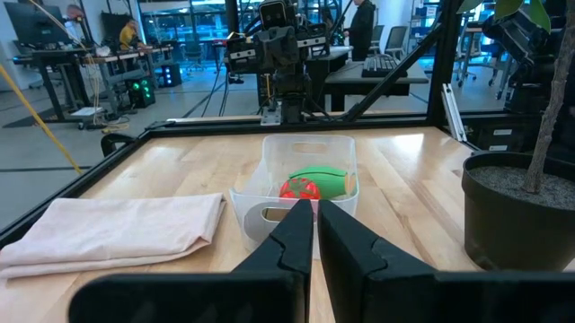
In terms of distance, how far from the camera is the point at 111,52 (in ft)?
11.765

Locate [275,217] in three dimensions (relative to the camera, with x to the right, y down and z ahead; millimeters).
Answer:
(-15, 55, 301)

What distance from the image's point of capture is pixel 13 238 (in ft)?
1.170

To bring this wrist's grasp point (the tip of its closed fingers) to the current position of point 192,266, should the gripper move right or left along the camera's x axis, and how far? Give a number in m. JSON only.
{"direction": "left", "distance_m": 0.117}

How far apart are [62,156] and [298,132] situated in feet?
9.697

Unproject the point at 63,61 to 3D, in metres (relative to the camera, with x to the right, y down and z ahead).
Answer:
(-2.659, -1.210, 3.380)

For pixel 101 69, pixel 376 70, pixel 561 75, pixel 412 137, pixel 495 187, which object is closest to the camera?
pixel 561 75

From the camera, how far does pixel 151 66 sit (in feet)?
14.268

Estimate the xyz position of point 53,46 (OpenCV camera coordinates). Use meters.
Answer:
(-2.781, -1.392, 3.388)

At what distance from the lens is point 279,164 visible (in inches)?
18.15

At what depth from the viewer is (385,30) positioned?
14.070 ft

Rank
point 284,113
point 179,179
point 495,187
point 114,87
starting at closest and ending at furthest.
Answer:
point 495,187 < point 179,179 < point 284,113 < point 114,87

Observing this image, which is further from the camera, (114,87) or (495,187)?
(114,87)

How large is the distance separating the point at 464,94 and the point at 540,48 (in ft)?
11.420

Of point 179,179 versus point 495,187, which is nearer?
point 495,187

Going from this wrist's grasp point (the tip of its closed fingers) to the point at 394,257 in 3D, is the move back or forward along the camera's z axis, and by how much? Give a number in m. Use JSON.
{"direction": "back", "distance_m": 0.046}

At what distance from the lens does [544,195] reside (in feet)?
0.870

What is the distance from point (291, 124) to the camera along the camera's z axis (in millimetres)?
724

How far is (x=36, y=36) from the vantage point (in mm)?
3287

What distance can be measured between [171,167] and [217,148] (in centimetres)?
11.6

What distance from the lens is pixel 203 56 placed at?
15.505 ft

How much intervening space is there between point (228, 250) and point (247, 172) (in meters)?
0.204

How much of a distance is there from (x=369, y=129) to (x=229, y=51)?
385 mm

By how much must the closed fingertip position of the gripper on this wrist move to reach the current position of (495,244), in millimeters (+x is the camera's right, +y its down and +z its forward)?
(184, 57, 162)

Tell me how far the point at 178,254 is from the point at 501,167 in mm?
374

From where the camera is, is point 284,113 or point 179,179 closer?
point 179,179

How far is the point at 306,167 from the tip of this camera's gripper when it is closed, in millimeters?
347
